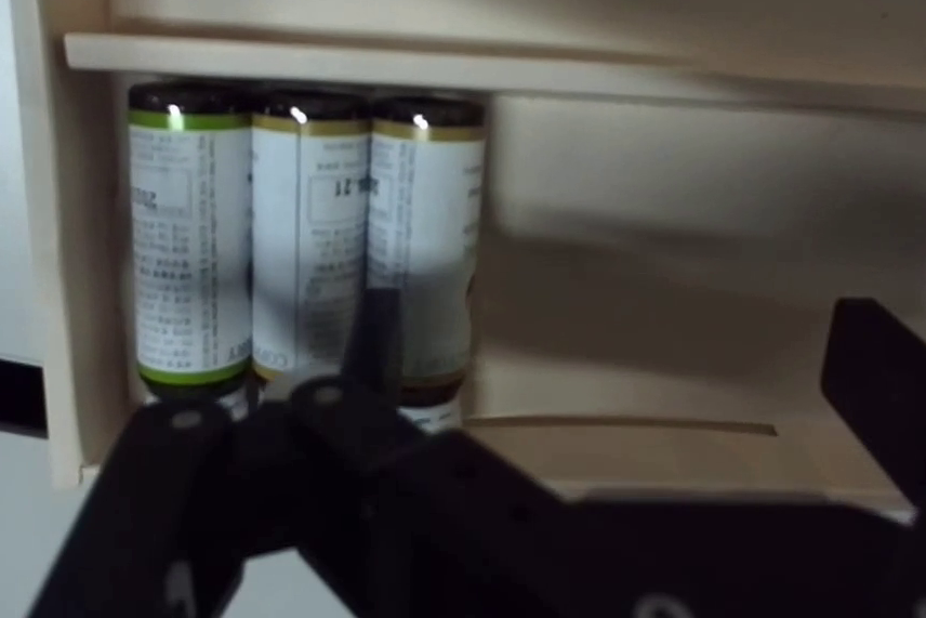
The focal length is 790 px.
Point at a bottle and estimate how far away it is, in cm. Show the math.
Location: (188, 116)
Endpoints: (133, 247), (250, 249)
Span in the image = √((250 - 133)² + (249 - 247)²) = 117 px
True span ≈ 2.3 cm
Depth = focal length × true span / span in the image = 790 × 2.3 / 117 = 15.5 cm
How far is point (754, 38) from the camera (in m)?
0.174
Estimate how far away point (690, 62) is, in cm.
17.5
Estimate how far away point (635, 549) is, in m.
0.077
